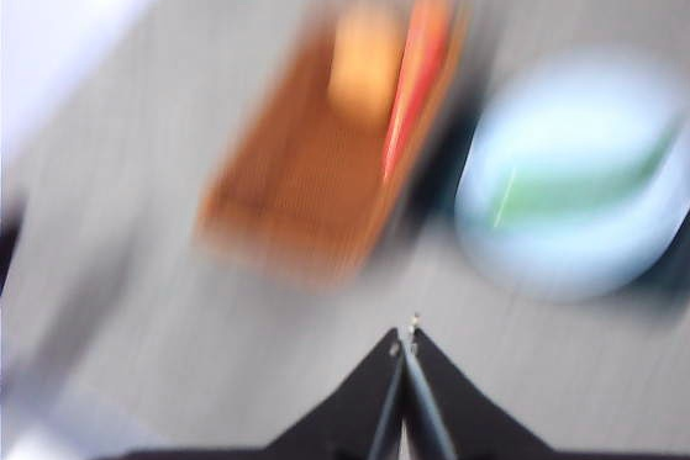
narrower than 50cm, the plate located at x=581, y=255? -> yes
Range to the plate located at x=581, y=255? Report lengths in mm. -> Its depth is about 482mm.
